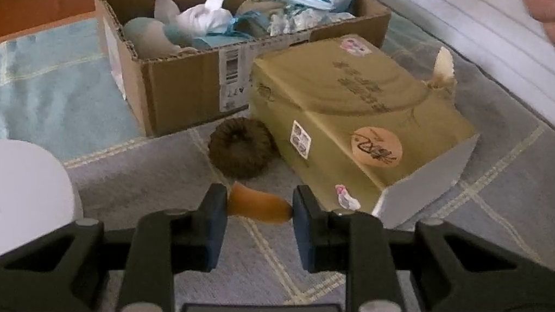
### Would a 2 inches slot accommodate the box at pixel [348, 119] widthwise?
Nope

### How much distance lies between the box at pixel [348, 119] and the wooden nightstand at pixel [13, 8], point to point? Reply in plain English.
The distance of the box at pixel [348, 119] from the wooden nightstand at pixel [13, 8] is about 22.7 inches.

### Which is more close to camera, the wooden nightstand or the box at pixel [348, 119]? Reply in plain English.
Comparing how far the wooden nightstand and the box at pixel [348, 119] are from the camera, the nearer is the box.

